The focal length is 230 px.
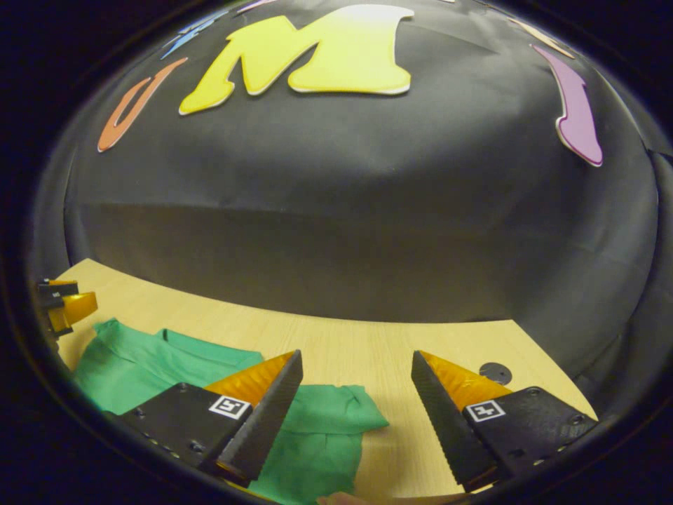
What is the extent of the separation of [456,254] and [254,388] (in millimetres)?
269

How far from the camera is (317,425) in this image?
5.85 inches

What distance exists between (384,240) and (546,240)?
0.25 m

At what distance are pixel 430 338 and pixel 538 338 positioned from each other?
0.28 meters

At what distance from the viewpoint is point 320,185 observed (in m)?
0.23

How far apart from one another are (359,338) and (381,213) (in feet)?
0.63

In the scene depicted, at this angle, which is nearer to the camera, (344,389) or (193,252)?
(344,389)

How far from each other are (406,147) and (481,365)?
329mm

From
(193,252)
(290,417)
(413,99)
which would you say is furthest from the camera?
(193,252)

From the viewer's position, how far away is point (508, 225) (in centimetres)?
22.5

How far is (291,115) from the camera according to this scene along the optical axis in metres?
0.21

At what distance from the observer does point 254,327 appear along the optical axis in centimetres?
29.4

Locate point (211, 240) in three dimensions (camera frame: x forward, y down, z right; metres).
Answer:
(0.277, -0.019, -0.175)

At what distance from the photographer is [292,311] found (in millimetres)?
333

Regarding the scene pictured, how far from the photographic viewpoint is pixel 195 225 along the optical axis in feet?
0.88

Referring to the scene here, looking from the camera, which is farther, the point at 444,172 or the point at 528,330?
the point at 528,330

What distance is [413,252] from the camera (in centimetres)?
26.1

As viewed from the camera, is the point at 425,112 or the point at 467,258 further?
the point at 467,258

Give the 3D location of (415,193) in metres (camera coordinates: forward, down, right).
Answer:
(0.226, -0.074, 0.085)

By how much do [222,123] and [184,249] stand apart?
0.21 meters

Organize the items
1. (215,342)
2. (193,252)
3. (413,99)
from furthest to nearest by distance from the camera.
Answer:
(193,252), (215,342), (413,99)

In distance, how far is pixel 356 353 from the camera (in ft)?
0.86

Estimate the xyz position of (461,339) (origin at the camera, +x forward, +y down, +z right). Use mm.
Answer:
(282, 153, 190)
